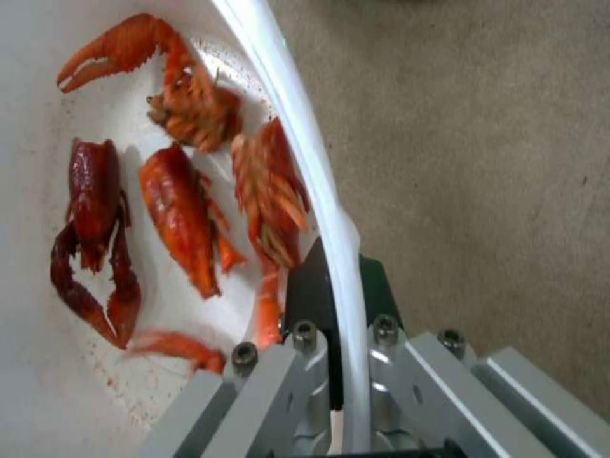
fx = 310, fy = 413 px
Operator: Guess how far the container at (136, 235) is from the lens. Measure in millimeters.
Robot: 178mm
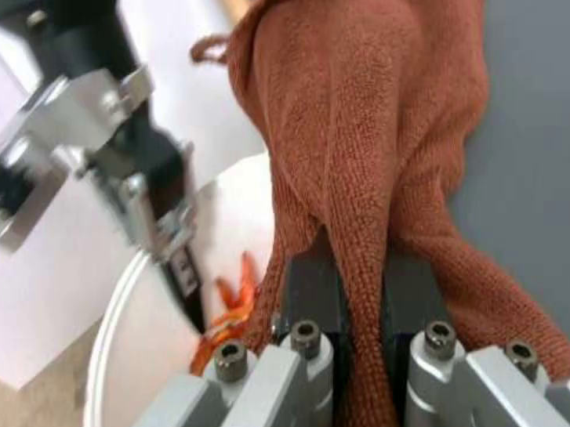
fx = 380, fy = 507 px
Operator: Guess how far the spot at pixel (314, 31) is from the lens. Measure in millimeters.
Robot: 161mm
